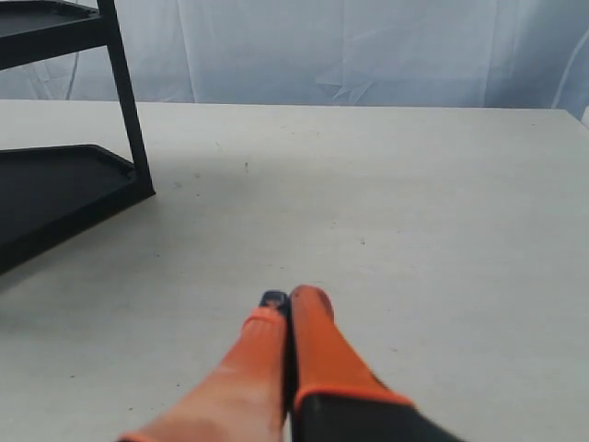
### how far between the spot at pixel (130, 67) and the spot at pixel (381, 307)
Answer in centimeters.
Looks like 56.8 centimeters.

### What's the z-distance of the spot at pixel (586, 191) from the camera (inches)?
Around 18.3 inches.

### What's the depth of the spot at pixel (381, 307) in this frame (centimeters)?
The spot at pixel (381, 307) sits about 34.1 centimeters away.

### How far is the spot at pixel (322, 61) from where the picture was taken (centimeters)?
I'd say 67.4 centimeters.

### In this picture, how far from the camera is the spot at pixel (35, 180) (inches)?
18.1 inches, roughly.

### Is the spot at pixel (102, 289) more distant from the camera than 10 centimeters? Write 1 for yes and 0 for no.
1

